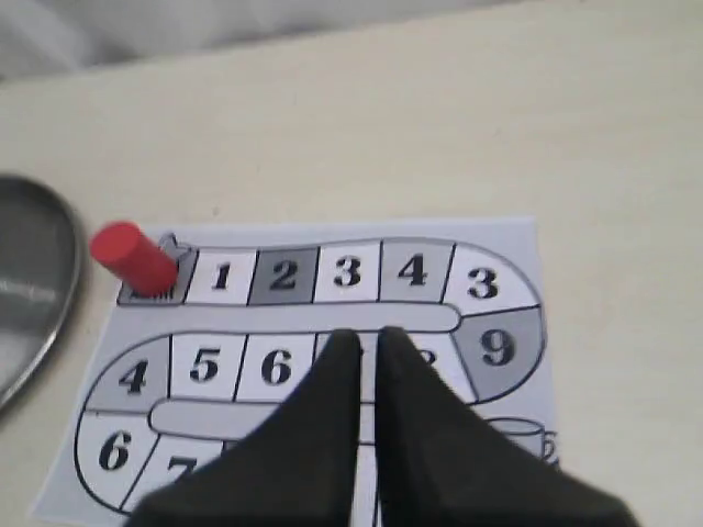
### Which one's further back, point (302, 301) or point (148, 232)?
point (148, 232)

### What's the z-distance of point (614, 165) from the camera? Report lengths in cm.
38.4

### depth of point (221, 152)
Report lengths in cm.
46.6

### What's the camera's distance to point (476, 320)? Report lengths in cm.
33.8

